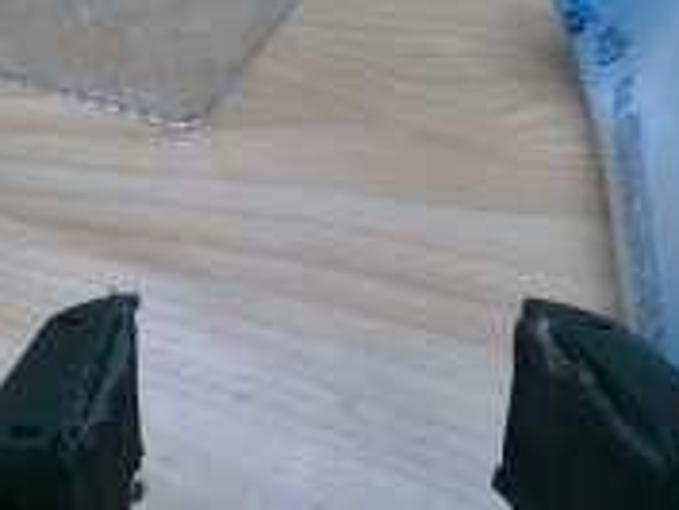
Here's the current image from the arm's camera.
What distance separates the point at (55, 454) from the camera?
6.7 cm.

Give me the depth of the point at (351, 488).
14.6 cm.

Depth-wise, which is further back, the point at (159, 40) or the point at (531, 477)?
The point at (159, 40).

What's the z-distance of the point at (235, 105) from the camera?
21.1 cm.

